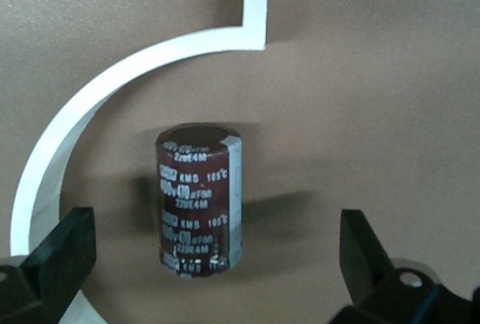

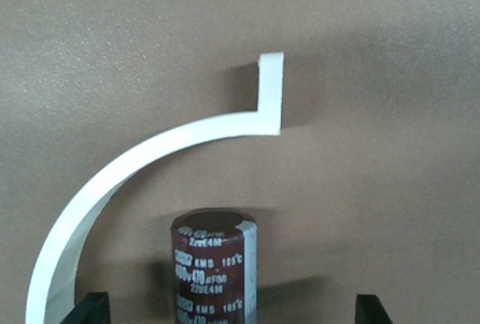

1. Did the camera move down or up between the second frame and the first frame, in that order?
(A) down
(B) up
A
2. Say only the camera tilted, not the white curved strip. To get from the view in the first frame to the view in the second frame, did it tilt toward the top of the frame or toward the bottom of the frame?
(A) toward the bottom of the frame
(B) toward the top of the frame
B
